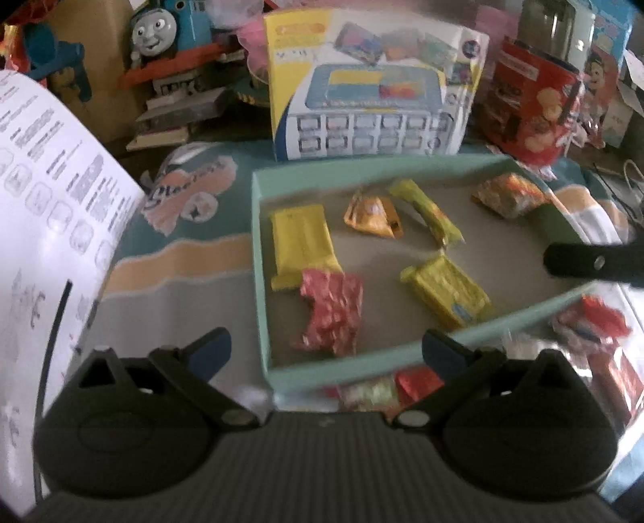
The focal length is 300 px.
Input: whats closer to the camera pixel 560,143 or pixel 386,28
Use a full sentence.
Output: In the depth comparison of pixel 560,143 and pixel 386,28, the closer one is pixel 386,28.
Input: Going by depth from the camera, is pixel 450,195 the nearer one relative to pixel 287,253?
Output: No
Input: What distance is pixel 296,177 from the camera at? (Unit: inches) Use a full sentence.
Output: Seen from the camera, pixel 296,177 lies at a depth of 14.0 inches.
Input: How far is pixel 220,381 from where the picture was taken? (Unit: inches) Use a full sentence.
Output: The distance from the camera to pixel 220,381 comes out to 9.3 inches.
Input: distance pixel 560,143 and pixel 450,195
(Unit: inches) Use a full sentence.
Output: A straight line from pixel 560,143 to pixel 450,195 would be 12.2 inches long.
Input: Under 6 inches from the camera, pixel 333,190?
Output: No
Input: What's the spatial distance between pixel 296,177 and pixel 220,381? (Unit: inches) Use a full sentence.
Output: The estimated distance from pixel 220,381 to pixel 296,177 is 9.6 inches.
